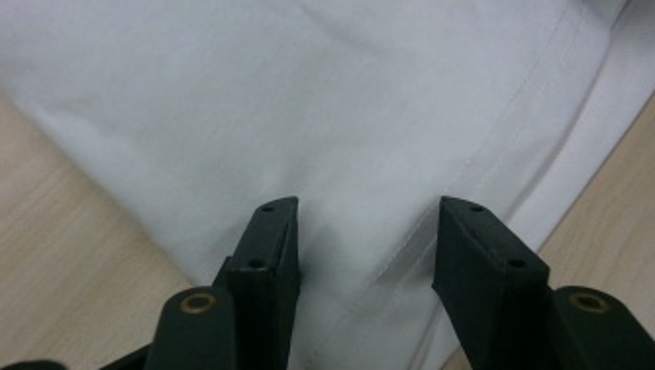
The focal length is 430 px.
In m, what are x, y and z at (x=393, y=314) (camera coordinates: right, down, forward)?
(0.014, 0.028, 0.091)

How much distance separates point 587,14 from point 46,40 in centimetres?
15.0

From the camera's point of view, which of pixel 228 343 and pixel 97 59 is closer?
pixel 228 343

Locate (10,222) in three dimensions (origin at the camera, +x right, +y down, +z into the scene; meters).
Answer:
(-0.093, 0.011, 0.126)

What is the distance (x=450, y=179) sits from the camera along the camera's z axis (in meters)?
0.097

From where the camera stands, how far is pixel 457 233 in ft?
0.274

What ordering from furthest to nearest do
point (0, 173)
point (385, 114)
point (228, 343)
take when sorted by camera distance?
point (0, 173) > point (385, 114) > point (228, 343)

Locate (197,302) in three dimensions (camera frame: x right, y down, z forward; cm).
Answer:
(-2.1, 1.9, 6.9)

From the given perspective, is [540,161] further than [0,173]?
No

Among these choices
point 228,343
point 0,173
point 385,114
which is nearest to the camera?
point 228,343

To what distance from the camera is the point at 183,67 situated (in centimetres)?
11.5

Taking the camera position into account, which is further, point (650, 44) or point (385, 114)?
point (650, 44)

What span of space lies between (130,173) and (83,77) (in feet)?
0.102

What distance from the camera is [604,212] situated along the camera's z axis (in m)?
0.119

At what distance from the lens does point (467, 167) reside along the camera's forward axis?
0.098 m

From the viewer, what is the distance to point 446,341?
91mm

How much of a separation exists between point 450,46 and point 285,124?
46 millimetres

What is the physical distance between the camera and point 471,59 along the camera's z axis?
0.349 feet

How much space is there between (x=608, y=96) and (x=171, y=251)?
0.127m

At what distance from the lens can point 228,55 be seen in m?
0.115

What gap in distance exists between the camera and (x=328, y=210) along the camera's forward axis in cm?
9.8

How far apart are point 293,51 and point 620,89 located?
9.8 cm

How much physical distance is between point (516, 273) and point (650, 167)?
89 millimetres
